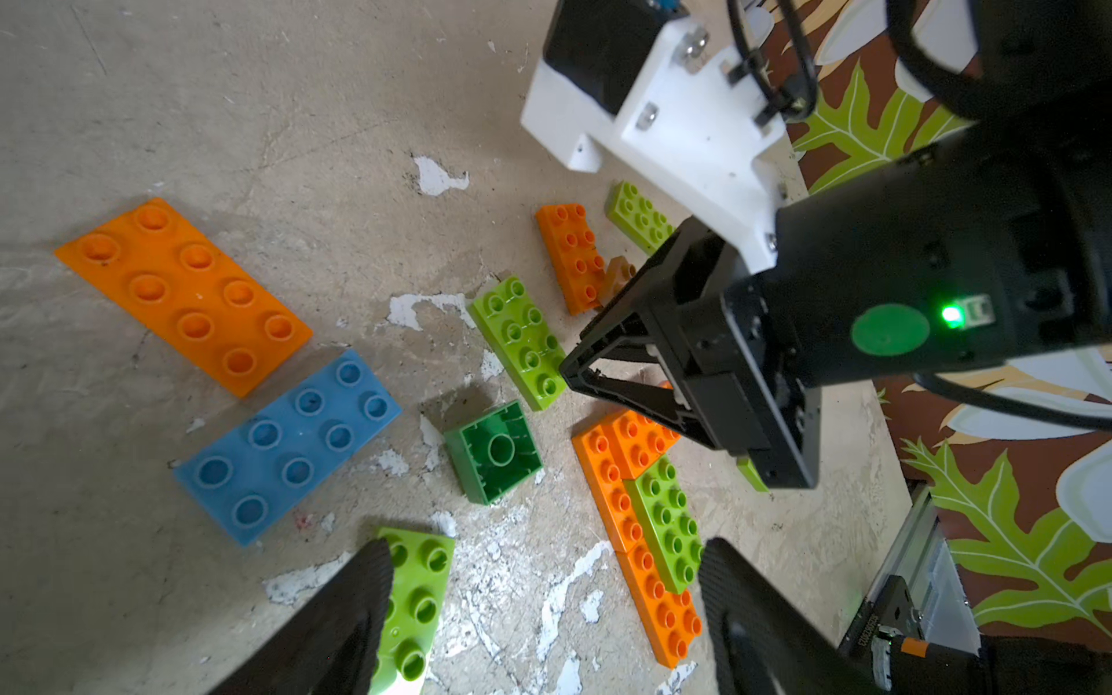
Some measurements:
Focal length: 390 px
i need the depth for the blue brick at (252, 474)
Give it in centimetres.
About 12.9 cm
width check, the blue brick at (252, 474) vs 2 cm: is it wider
Yes
